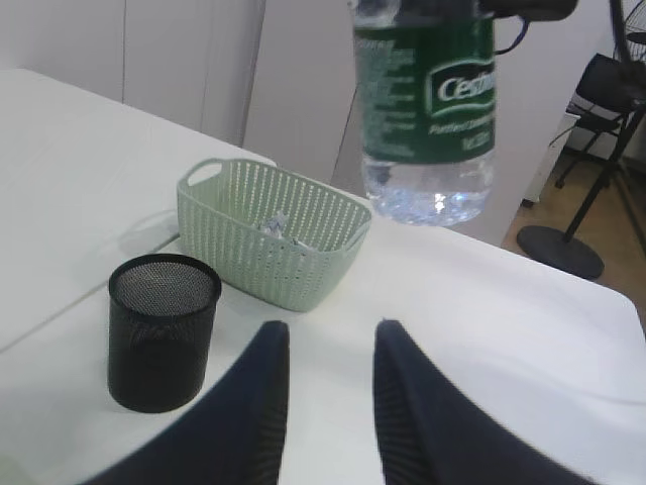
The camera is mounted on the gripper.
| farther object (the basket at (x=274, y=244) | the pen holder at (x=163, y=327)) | basket |
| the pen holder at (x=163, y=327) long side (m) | 0.131 |
